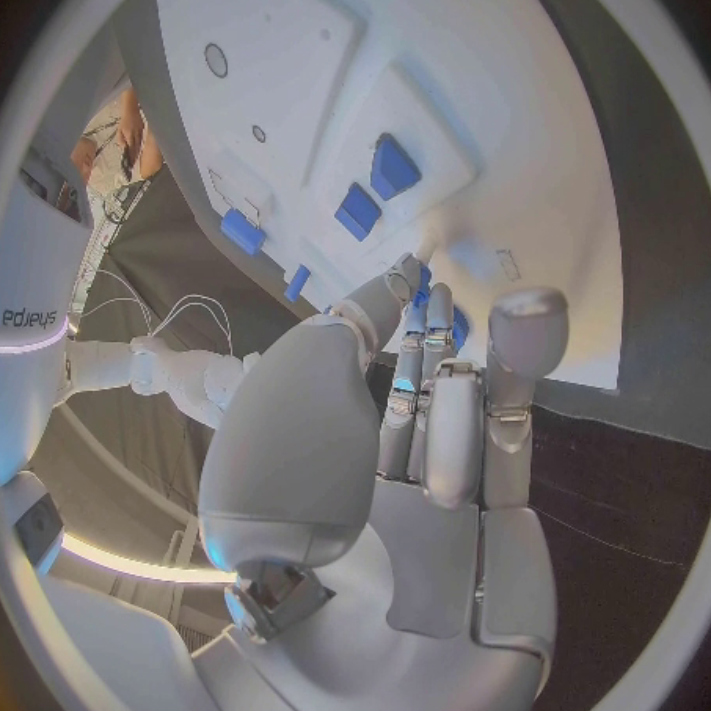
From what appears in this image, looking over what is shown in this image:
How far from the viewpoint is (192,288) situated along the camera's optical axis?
38.76 inches

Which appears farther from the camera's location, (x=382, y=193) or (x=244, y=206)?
(x=244, y=206)

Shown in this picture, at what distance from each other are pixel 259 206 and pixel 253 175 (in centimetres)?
2.7

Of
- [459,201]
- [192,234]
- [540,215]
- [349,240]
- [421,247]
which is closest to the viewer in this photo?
[540,215]

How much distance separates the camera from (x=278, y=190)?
171 mm

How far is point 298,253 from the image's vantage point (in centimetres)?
25.0

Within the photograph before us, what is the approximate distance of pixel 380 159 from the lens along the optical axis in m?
0.078

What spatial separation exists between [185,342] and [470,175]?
1438mm

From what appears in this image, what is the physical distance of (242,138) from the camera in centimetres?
13.0

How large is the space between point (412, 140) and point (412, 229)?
0.053 metres

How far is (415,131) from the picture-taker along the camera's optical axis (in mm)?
69

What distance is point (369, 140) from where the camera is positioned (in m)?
0.084

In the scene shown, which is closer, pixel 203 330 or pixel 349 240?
pixel 349 240

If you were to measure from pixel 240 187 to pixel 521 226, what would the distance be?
23.2 centimetres

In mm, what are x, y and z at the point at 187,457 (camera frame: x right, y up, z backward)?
(-1086, -522, -1080)

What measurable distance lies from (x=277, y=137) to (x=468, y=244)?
13.9 centimetres

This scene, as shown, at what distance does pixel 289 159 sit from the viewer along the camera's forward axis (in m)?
0.128

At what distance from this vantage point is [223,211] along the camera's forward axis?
0.969 feet

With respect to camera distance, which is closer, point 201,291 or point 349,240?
point 349,240

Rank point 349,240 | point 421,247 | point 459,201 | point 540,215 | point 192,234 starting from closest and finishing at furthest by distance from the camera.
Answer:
point 540,215
point 459,201
point 421,247
point 349,240
point 192,234

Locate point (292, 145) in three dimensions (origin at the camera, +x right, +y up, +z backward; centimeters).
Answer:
(-4.3, 11.3, -11.5)

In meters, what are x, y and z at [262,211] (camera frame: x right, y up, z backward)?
(-0.099, 0.122, -0.196)
